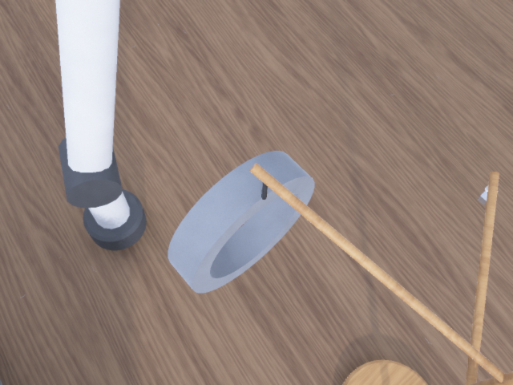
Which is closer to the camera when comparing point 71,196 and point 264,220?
point 264,220

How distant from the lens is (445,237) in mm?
610

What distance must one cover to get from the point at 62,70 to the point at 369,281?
401 mm

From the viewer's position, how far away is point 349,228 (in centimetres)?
61.1

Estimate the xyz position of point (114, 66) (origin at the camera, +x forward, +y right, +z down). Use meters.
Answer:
(0.364, -0.105, -0.093)

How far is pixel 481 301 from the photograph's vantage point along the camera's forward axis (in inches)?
13.51

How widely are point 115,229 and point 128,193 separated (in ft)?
0.16

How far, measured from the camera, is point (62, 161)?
0.47 m

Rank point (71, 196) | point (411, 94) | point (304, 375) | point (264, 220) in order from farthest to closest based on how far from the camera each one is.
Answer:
point (411, 94), point (304, 375), point (71, 196), point (264, 220)

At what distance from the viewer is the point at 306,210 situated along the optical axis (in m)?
0.26

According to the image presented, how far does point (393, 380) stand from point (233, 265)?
0.905 feet

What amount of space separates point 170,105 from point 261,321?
12.77 inches

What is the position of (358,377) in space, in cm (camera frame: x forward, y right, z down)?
(51.5, 10.7, 19.3)

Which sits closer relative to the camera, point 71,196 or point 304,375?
point 71,196

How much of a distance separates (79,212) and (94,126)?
0.24m

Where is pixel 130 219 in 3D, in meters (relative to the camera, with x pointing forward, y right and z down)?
(0.567, -0.145, 0.031)

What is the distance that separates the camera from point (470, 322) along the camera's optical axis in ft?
1.84

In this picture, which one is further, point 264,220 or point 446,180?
point 446,180

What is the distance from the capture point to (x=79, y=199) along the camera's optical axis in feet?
1.55

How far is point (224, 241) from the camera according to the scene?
0.28 meters

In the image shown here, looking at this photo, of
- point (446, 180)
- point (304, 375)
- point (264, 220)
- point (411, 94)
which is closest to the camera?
point (264, 220)

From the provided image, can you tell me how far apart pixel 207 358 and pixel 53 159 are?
1.068ft

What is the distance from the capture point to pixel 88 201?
48.0cm
